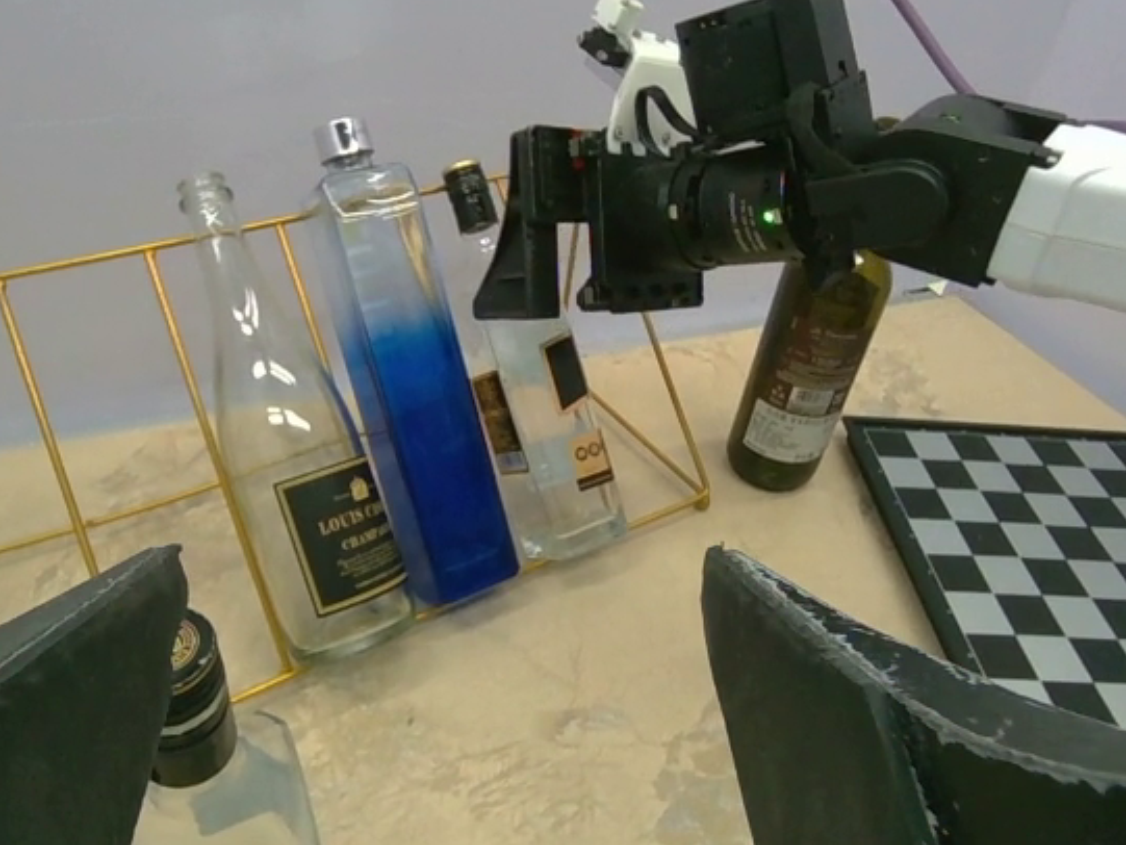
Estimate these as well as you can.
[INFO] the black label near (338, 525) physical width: 5.8 cm.
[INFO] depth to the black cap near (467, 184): 61.3 cm.
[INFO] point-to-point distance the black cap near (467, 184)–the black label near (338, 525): 25.4 cm.
